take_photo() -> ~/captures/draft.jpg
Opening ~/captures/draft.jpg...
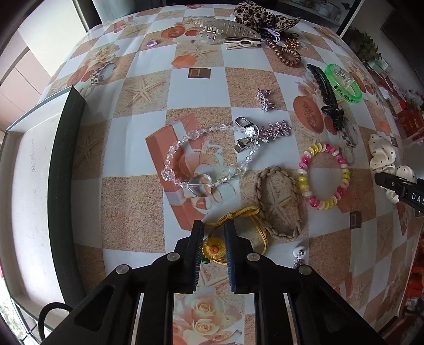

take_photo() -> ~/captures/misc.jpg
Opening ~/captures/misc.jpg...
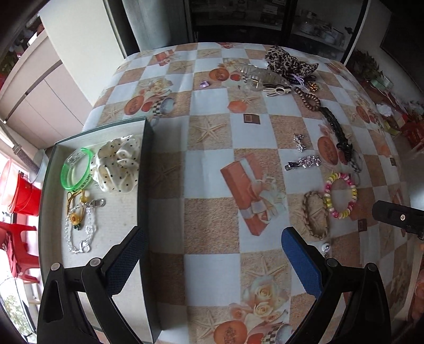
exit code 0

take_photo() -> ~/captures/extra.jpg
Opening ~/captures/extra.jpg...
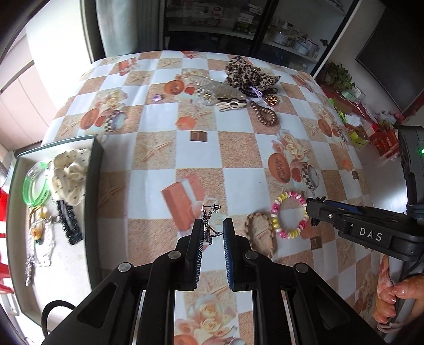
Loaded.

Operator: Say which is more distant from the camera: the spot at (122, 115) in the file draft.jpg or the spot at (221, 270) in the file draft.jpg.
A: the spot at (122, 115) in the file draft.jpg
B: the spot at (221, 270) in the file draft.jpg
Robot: A: the spot at (122, 115) in the file draft.jpg
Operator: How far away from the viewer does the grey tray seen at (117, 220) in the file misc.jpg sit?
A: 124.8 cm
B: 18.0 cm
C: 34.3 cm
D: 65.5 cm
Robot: B: 18.0 cm
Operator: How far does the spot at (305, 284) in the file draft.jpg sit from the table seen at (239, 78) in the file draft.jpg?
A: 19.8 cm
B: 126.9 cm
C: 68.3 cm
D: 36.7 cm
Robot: A: 19.8 cm
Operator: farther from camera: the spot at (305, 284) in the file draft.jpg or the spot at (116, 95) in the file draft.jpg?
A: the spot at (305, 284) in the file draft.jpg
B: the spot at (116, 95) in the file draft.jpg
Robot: B: the spot at (116, 95) in the file draft.jpg
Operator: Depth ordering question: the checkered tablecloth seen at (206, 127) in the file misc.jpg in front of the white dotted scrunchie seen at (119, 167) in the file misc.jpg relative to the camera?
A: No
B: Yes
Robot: A: No
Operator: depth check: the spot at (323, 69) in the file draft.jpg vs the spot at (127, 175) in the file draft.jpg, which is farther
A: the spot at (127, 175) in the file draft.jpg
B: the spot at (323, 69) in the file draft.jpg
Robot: B: the spot at (323, 69) in the file draft.jpg
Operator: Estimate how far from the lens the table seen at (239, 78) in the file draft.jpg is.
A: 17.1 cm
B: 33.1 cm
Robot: A: 17.1 cm
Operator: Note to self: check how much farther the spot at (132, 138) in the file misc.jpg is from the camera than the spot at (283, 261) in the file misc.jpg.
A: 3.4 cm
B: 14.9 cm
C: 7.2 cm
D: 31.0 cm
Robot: A: 3.4 cm
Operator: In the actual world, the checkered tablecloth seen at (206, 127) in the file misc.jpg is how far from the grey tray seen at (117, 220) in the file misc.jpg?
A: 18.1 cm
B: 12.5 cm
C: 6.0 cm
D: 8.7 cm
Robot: A: 18.1 cm
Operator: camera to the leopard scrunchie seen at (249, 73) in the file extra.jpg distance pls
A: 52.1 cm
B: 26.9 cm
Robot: B: 26.9 cm
